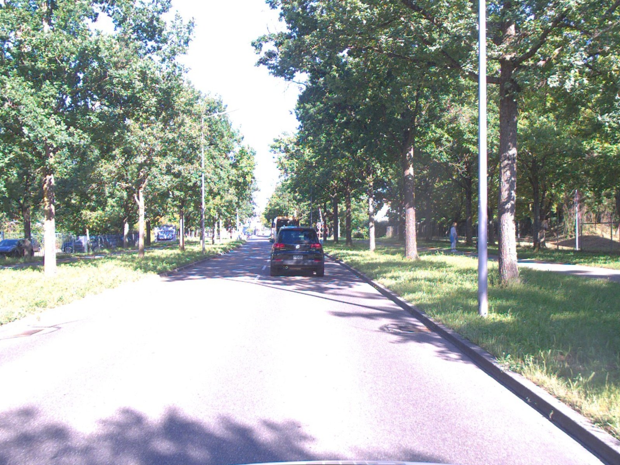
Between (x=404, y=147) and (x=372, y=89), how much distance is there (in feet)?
25.0

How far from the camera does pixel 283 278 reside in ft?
65.9

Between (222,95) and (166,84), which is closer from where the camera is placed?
(166,84)

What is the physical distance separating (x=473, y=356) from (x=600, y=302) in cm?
470

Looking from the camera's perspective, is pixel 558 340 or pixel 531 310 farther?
pixel 531 310

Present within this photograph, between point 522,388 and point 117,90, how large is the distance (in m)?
16.9

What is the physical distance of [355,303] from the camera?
1335 centimetres

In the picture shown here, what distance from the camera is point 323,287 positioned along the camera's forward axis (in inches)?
683

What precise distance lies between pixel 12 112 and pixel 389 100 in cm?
1034

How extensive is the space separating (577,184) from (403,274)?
2383cm

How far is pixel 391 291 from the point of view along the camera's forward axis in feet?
50.3

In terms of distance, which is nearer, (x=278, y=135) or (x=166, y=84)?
(x=166, y=84)

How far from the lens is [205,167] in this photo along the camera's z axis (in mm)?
41935

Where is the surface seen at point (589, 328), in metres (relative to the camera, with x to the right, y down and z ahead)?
(3.93, 1.28, 8.75)

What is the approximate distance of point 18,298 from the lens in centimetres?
1366

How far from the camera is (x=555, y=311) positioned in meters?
10.00

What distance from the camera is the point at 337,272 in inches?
937

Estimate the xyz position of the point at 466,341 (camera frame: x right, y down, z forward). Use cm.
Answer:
(211, 140, 842)

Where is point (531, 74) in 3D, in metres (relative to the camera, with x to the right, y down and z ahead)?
(4.62, -3.15, 12.93)

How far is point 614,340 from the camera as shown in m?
7.71

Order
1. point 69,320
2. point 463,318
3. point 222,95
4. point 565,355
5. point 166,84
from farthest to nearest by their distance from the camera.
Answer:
1. point 222,95
2. point 166,84
3. point 69,320
4. point 463,318
5. point 565,355

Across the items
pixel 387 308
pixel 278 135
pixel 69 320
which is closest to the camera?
pixel 69 320

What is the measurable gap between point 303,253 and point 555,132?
13588 millimetres
